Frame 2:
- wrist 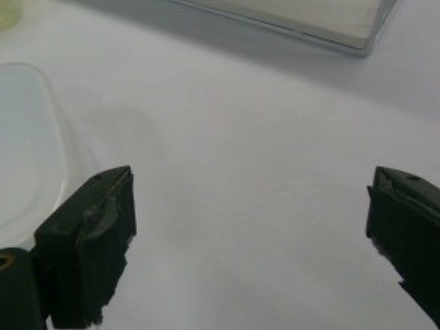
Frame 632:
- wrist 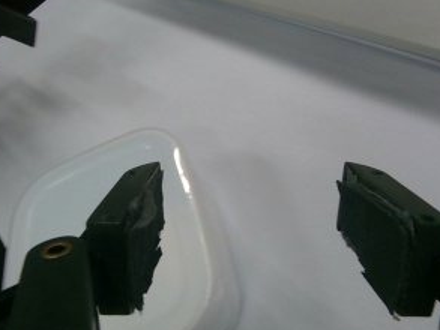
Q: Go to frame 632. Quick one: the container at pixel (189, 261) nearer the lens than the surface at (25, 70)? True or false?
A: true
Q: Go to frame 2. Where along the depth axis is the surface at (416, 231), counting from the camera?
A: about 7.6 cm
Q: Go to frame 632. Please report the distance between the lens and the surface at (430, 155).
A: about 19.8 cm
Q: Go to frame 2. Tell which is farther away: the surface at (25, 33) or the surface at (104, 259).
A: the surface at (25, 33)
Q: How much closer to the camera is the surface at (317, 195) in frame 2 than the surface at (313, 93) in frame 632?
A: 5.6 cm
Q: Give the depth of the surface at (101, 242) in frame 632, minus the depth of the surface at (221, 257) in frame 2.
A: -10.9 cm
